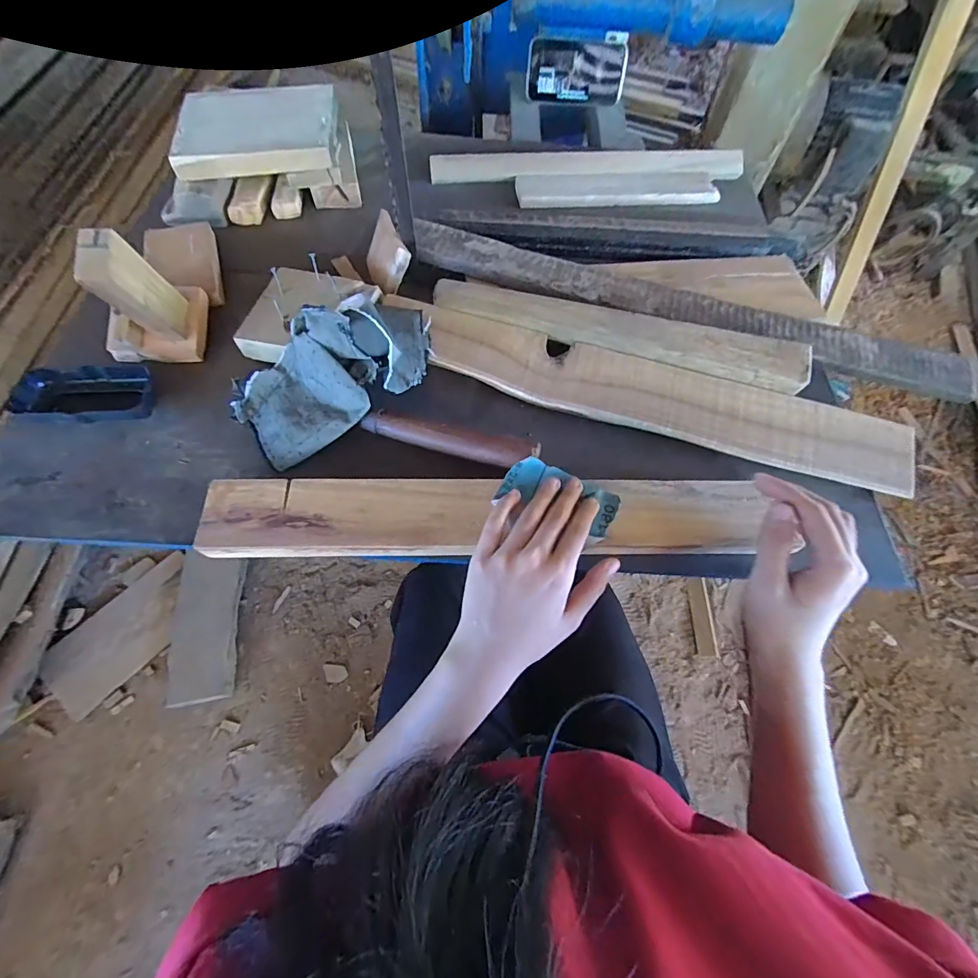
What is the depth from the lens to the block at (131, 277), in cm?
37.0
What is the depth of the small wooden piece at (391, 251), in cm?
47.2
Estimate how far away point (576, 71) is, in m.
0.683
